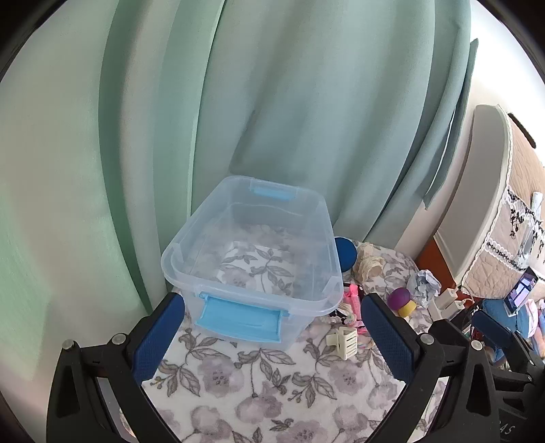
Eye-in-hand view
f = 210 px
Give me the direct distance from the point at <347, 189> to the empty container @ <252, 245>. 0.272 m
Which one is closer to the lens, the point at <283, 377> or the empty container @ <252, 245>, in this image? the point at <283, 377>
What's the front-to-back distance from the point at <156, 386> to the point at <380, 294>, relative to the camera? 0.220 m
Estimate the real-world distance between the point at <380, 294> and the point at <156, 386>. 0.482 m
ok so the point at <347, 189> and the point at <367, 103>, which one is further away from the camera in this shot the point at <347, 189>
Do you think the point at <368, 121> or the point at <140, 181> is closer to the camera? the point at <140, 181>
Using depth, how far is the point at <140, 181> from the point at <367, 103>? 0.454 m
